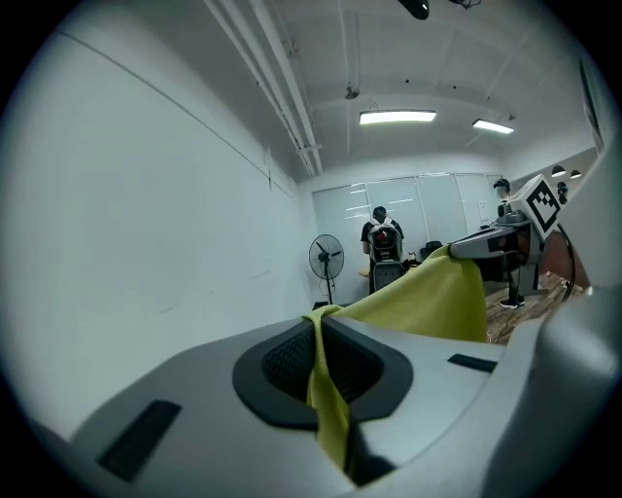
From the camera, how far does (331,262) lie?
2.522 m

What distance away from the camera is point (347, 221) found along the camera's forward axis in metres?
2.797

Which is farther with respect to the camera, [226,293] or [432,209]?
[432,209]

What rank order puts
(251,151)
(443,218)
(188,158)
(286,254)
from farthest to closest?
1. (443,218)
2. (286,254)
3. (251,151)
4. (188,158)

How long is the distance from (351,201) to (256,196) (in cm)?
202.4

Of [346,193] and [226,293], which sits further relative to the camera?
[346,193]

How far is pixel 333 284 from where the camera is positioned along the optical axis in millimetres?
2691

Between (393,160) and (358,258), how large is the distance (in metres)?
2.215

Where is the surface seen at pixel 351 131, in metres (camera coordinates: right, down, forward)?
(0.807, -2.368, 2.518)

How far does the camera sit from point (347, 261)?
278.6 cm

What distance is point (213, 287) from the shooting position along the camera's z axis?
692mm

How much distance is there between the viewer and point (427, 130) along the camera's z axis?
2390 mm

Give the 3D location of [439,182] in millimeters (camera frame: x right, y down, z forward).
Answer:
(2764, -1395, 2434)

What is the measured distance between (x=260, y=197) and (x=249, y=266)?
0.710 m

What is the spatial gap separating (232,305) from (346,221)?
2462 mm

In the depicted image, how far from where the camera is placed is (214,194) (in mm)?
777

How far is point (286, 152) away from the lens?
2.513m
